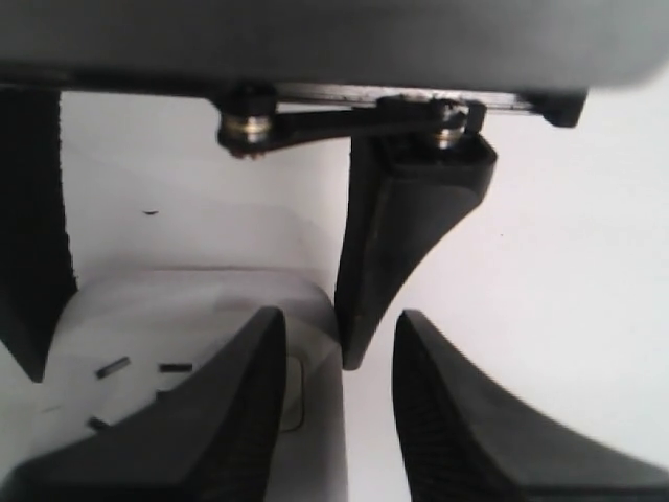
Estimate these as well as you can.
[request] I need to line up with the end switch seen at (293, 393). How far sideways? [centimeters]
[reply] 1.2 centimeters to the left
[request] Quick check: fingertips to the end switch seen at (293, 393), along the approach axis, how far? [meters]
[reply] approx. 0.006 meters
